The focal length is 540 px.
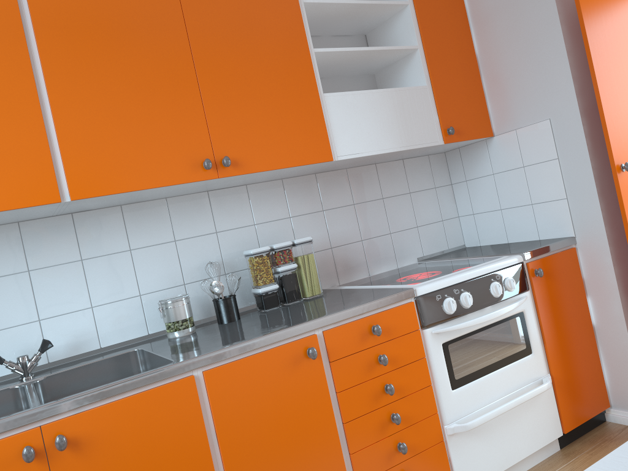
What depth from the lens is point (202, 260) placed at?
2.32 meters

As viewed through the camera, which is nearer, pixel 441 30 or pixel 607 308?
pixel 607 308

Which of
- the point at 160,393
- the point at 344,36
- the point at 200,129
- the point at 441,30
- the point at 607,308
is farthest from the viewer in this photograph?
the point at 344,36

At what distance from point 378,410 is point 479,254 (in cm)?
104

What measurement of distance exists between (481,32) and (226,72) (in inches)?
55.1

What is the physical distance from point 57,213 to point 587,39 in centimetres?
222

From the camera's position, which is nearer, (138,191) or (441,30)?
(138,191)

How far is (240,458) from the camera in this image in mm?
1618

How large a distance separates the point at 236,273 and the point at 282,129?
67 centimetres

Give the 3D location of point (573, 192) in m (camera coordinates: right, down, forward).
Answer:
(1.24, -0.17, 2.45)

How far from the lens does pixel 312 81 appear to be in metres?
2.26

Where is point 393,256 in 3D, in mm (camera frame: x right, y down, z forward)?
(496, 141, 2816)

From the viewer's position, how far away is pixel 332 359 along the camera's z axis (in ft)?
5.92

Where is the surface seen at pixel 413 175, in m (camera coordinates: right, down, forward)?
(0.63, -0.29, 2.94)

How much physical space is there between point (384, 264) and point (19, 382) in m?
1.72

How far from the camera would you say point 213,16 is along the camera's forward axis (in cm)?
207

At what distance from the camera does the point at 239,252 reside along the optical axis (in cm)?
241

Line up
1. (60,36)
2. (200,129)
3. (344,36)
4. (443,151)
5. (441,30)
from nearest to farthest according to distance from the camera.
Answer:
(60,36)
(200,129)
(441,30)
(344,36)
(443,151)

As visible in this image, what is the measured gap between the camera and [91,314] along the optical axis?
2.09 metres

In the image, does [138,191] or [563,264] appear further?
[563,264]

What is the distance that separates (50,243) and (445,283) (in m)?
1.50

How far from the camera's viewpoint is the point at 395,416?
6.14ft

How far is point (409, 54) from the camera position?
264 centimetres
